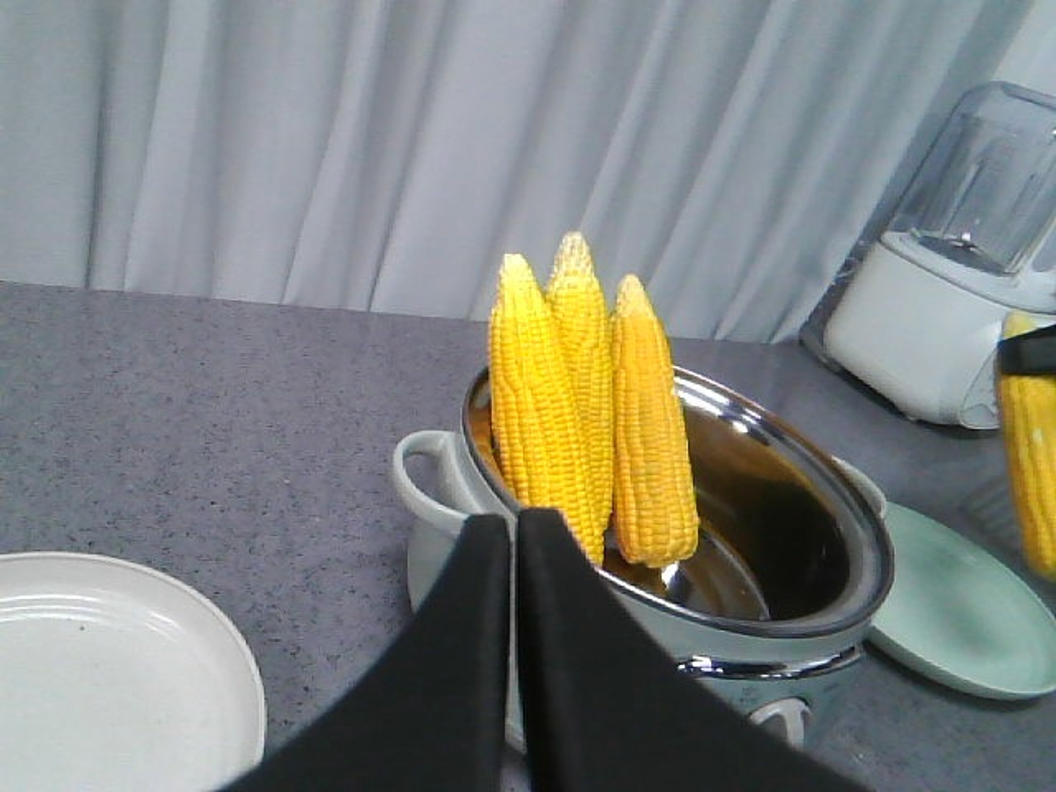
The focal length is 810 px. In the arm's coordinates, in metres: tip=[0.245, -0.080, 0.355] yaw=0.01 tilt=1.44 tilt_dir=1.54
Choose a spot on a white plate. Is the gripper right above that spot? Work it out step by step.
White plate: pixel (134, 692)
Spot straight below the gripper: below the image
Offset right in the image ≈ -0.093 m
Offset up in the image ≈ 0.167 m
Image right, in the arm's axes = (cos(yaw), sin(yaw)) = (cos(0.01), sin(0.01)) = (1.000, 0.010)
Image up, in the arm's axes = (-sin(yaw), cos(yaw)) = (-0.010, 1.000)
Move = offset right × image right + offset up × image up = -0.093 × (1.000, 0.010) + 0.167 × (-0.010, 1.000) = (-0.095, 0.166) m
Target = tip + move = (0.245, -0.080) + (-0.095, 0.166) = (0.150, 0.086) m
Distance to move = √((-0.095)² + 0.166²) = 0.191 m
Lined up (within 0.02 m)? 0.191 ≥ 0.02, so no
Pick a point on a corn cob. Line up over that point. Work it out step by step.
Corn cob: pixel (657, 520)
Spot straight below the gripper: below the image
Offset right in the image ≈ 0.149 m
Offset up in the image ≈ 0.268 m
Image right, in the arm's axes = (cos(yaw), sin(yaw)) = (cos(0.01), sin(0.01)) = (1.000, 0.010)
Image up, in the arm's axes = (-sin(yaw), cos(yaw)) = (-0.010, 1.000)
Move = offset right × image right + offset up × image up = 0.149 × (1.000, 0.010) + 0.268 × (-0.010, 1.000) = (0.146, 0.269) m
Target = tip + move = (0.245, -0.080) + (0.146, 0.269) = (0.391, 0.189) m
Distance to move = √(0.146² + 0.269²) = 0.306 m
Lined up to begin with (within 0.02 m)? 0.306 ≥ 0.02, so no
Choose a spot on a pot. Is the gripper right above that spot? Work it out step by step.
Pot: pixel (797, 518)
Spot straight below the gripper: below the image
Offset right in the image ≈ 0.237 m
Offset up in the image ≈ 0.286 m
Image right, in the arm's axes = (cos(yaw), sin(yaw)) = (cos(0.01), sin(0.01)) = (1.000, 0.010)
Image up, in the arm's axes = (-sin(yaw), cos(yaw)) = (-0.010, 1.000)
Move = offset right × image right + offset up × image up = 0.237 × (1.000, 0.010) + 0.286 × (-0.010, 1.000) = (0.234, 0.288) m
Target = tip + move = (0.245, -0.080) + (0.234, 0.288) = (0.479, 0.208) m
Distance to move = √(0.234² + 0.288²) = 0.371 m
Lined up (within 0.02 m)? 0.371 ≥ 0.02, so no
